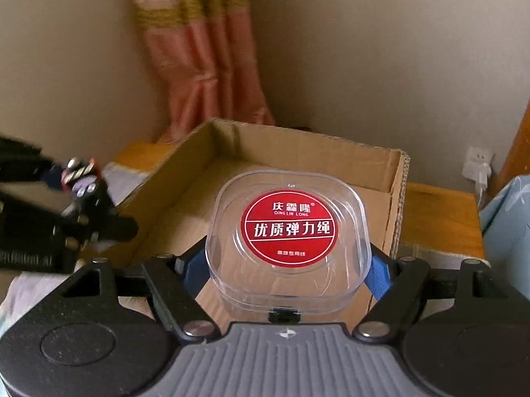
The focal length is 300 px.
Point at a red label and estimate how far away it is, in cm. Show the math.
Location: (287, 228)
Edges: (240, 228), (337, 228)
Size in the image = 337 - 240 = 97 px
True size: about 4.0 cm
Depth = focal length * true size / size in the image = 300 * 4.0 / 97 = 12.4 cm
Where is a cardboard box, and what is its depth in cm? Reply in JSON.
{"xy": [172, 208], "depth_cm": 33.6}
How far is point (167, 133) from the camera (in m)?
0.753
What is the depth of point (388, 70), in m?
0.739
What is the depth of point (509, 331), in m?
0.045
